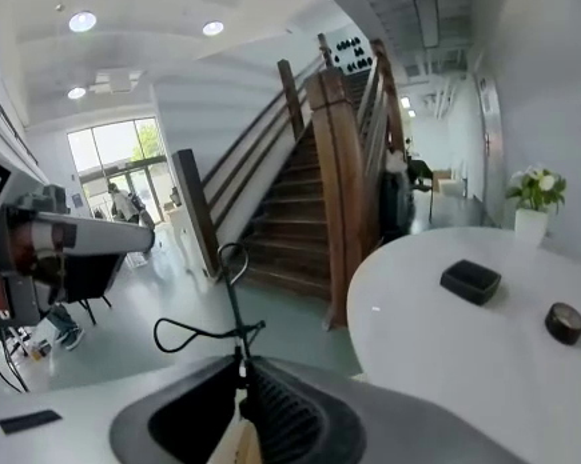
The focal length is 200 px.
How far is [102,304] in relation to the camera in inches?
65.13

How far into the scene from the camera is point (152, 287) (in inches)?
79.27

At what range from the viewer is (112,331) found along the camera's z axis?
1.263 meters

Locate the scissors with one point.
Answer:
(231, 308)

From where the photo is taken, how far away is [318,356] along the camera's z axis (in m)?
1.004

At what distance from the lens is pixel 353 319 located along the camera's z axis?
0.230 meters

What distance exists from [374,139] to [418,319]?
57.82 inches

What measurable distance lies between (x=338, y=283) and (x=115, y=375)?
5.330 ft

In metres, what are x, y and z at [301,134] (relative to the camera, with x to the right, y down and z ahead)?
(0.196, -1.490, 3.001)

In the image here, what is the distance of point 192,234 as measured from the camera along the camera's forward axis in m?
1.903

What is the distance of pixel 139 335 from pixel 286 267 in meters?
1.422

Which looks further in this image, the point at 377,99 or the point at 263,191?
the point at 263,191

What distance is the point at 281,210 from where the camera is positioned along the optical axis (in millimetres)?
2221

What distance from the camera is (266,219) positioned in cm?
220.4

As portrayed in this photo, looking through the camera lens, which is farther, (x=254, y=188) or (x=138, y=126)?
(x=138, y=126)

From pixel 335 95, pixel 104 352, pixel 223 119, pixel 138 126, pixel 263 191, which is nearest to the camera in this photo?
pixel 335 95

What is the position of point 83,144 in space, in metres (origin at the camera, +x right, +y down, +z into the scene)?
(-6.141, -3.033, 4.059)

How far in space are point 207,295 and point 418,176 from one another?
316.7 cm
